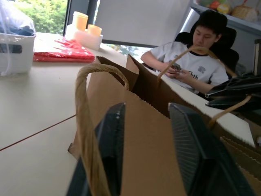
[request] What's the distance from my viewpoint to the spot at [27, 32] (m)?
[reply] 0.354 m
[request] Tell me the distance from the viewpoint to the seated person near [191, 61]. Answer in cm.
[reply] 106.3 cm
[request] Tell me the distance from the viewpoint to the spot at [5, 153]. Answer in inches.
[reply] 8.4 in
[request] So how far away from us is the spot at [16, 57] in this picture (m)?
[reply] 0.322 m
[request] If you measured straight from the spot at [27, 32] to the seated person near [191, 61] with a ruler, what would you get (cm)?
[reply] 95.6 cm
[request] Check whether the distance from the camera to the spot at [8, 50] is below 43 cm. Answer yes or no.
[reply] yes
